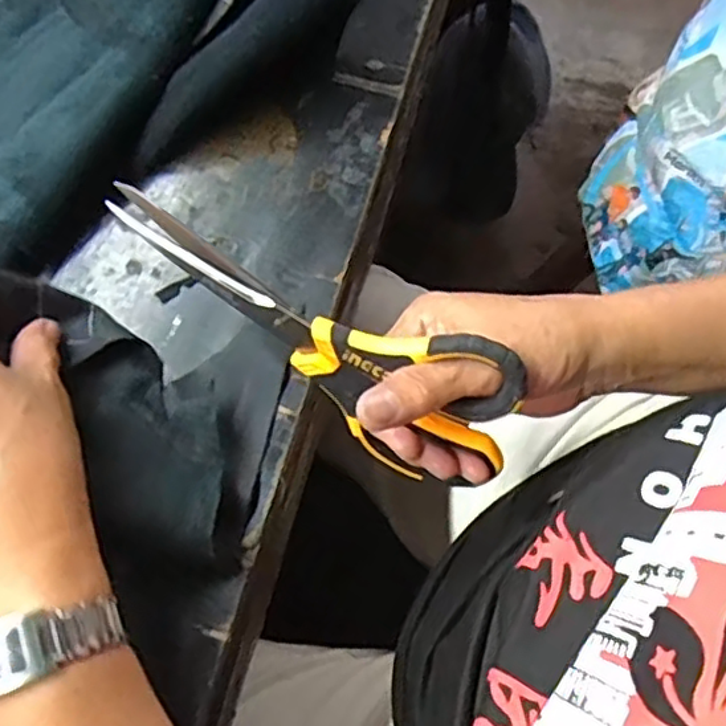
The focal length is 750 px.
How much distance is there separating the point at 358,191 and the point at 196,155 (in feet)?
0.31

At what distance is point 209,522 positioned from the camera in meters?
0.32

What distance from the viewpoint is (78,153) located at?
1.264 ft

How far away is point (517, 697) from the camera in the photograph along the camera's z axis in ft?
0.92

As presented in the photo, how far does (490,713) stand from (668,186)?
1.377ft

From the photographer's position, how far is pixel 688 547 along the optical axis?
226 millimetres

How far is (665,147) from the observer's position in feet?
1.77

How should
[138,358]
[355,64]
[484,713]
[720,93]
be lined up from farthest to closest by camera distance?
[720,93], [355,64], [138,358], [484,713]

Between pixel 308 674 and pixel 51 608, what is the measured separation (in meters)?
0.28

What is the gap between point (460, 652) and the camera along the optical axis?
13.42 inches

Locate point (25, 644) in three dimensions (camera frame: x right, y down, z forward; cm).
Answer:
(-11.0, 9.2, 24.6)

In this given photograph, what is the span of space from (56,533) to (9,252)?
0.17 m

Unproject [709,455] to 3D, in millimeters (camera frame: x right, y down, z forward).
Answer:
(116, 31, 252)

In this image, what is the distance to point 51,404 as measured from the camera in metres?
0.30

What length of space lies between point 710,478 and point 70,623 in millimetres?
218

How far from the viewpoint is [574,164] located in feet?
4.20

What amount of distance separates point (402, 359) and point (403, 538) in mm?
261

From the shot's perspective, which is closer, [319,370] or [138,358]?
[319,370]

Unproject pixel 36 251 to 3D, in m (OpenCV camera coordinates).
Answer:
(-0.164, -0.056, 0.378)

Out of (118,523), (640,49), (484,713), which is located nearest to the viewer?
(484,713)

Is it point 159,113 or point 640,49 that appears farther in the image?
point 640,49

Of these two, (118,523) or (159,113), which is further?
(159,113)

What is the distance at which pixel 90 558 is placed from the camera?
0.28 meters
